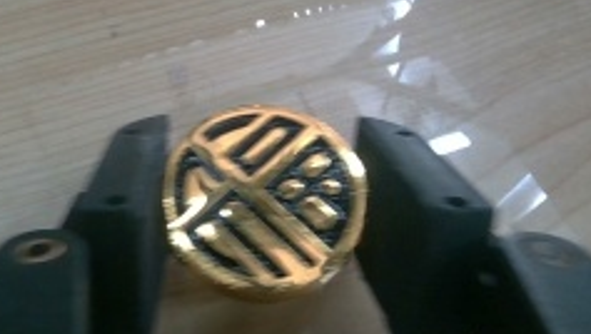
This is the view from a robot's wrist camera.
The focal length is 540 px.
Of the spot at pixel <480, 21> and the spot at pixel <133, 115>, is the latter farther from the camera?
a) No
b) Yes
a
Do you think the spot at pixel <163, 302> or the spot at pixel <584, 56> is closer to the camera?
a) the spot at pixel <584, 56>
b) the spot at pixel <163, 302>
b
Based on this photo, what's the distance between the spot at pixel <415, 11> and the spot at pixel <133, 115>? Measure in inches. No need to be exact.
3 inches
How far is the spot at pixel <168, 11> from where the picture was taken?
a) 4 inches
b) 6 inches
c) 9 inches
b
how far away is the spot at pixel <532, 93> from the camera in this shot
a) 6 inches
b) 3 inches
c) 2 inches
a
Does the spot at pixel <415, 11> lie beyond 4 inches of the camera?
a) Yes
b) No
a
